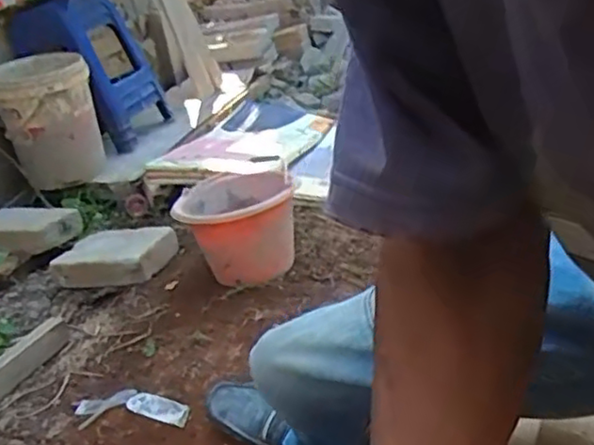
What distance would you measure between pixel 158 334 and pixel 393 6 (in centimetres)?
115.3

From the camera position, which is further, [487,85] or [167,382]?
[167,382]

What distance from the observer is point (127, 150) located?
245.1cm

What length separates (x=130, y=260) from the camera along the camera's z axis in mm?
1572

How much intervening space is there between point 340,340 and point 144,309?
1018 millimetres

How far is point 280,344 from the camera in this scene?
0.586m

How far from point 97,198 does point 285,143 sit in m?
0.748

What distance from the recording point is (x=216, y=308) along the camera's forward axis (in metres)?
1.388

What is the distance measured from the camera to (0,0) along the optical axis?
239.3 cm

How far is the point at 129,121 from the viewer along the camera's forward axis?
8.150 ft

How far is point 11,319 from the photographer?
152.1cm

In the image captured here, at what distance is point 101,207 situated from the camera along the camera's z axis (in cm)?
214.7

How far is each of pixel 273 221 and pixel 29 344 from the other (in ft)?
1.842

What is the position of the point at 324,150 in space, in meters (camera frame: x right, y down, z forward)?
(0.099, -0.263, 2.489)

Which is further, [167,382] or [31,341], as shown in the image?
[31,341]

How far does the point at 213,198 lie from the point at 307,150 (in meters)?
0.906

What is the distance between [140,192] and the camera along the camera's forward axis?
223.2 cm

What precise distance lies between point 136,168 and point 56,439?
4.917ft

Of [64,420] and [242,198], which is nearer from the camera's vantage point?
[64,420]

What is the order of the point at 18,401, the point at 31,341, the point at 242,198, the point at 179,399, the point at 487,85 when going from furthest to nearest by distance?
the point at 242,198
the point at 31,341
the point at 18,401
the point at 179,399
the point at 487,85

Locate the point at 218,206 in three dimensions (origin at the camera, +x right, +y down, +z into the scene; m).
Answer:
(-0.190, -0.036, 1.628)

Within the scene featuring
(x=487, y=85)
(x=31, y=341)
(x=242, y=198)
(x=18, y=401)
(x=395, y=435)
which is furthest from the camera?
(x=242, y=198)

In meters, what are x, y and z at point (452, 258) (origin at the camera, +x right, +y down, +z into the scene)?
(0.069, 0.016, 0.297)
